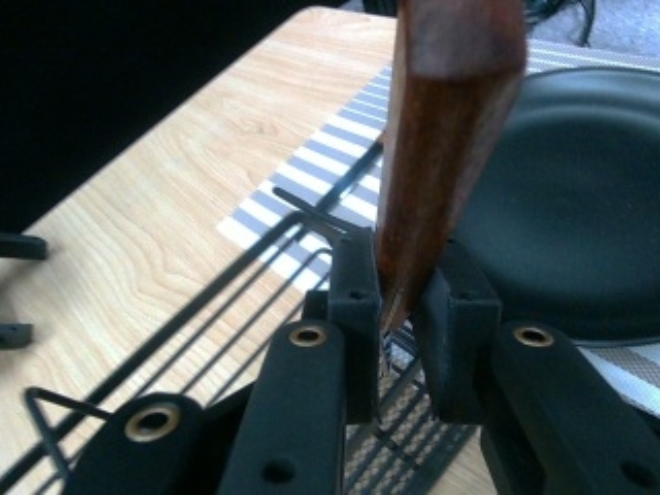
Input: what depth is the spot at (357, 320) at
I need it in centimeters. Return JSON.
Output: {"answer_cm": 7.7}
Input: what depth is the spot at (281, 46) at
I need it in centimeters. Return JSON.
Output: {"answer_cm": 52.8}
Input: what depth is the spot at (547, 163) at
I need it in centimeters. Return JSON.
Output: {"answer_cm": 28.8}
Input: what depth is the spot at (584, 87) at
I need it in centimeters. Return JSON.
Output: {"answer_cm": 29.9}
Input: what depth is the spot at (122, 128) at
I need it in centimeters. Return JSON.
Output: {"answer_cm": 88.2}
